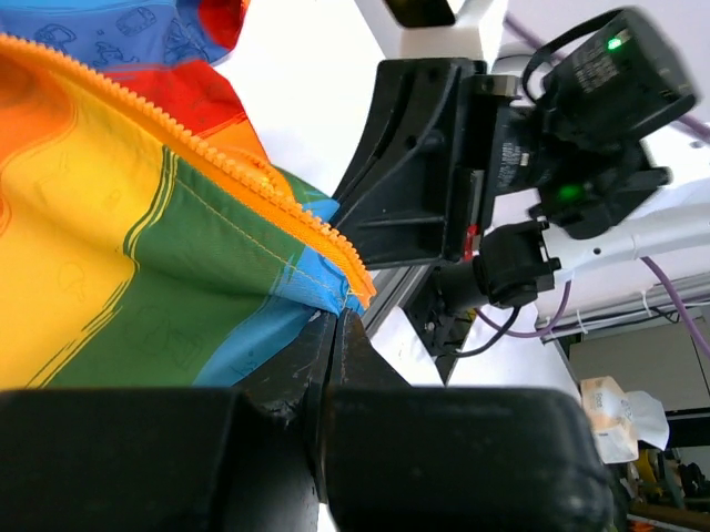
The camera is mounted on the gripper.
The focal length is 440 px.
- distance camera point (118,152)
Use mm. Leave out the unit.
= 155
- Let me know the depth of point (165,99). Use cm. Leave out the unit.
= 32.6
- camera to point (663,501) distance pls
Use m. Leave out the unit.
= 3.793
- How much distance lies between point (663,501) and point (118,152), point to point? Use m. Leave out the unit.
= 5.040
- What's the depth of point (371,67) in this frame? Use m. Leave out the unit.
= 0.653
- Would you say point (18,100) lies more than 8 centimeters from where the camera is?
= Yes
